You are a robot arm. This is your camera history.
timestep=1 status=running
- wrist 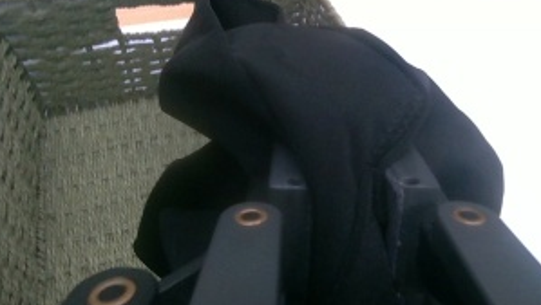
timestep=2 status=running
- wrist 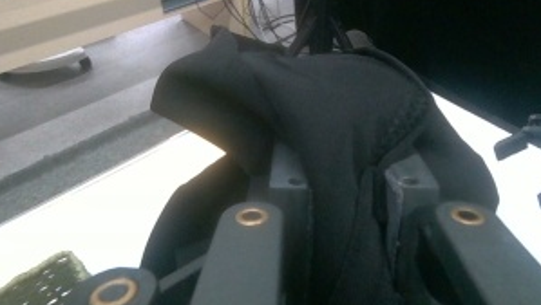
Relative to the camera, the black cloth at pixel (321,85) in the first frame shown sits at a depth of 0.101 m.
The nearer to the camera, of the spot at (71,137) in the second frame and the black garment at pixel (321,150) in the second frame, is the black garment at pixel (321,150) in the second frame.
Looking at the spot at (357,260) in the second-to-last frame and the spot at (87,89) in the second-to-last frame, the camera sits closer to the spot at (357,260) in the second-to-last frame.
